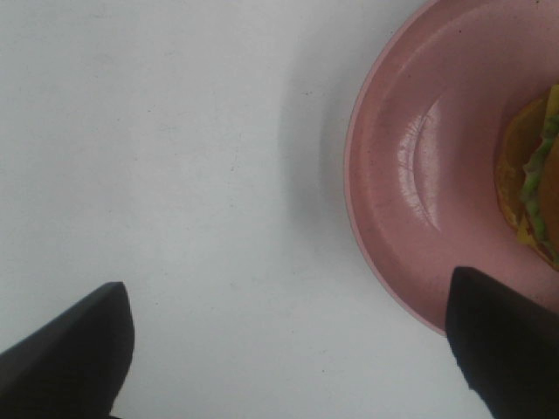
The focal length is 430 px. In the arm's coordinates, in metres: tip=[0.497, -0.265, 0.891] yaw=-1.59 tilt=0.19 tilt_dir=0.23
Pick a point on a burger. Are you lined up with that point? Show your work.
Burger: at (534, 179)
Going straight down, the gripper lands at: (286, 202)
Error right in the picture ≈ 0.117 m
Error up in the picture ≈ 0.024 m
Picture right, in the arm's axes = (cos(yaw), sin(yaw)) = (cos(-1.59), sin(-1.59)) = (-0.019, -1.000)
Picture up, in the arm's axes = (-sin(yaw), cos(yaw)) = (1.000, -0.019)
Move = error right × picture right + error up × picture up = 0.117 × (-0.019, -1.000) + 0.024 × (1.000, -0.019) = (0.022, -0.117) m
New position = tip + move = (0.497, -0.265) + (0.022, -0.117) = (0.519, -0.382) m
Distance to move = √(0.022² + (-0.117)²) = 0.119 m
Lined up (within 0.02 m)? 0.119 ≥ 0.02, so no
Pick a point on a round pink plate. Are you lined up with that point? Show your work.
Round pink plate: at (410, 157)
Going straight down, the gripper lands at: (286, 202)
Error right in the picture ≈ 0.072 m
Error up in the picture ≈ 0.029 m
Picture right, in the arm's axes = (cos(yaw), sin(yaw)) = (cos(-1.59), sin(-1.59)) = (-0.019, -1.000)
Picture up, in the arm's axes = (-sin(yaw), cos(yaw)) = (1.000, -0.019)
Move = error right × picture right + error up × picture up = 0.072 × (-0.019, -1.000) + 0.029 × (1.000, -0.019) = (0.028, -0.073) m
New position = tip + move = (0.497, -0.265) + (0.028, -0.073) = (0.525, -0.338) m
Distance to move = √(0.028² + (-0.073)²) = 0.078 m
Lined up (within 0.02 m)? 0.078 ≥ 0.02, so no
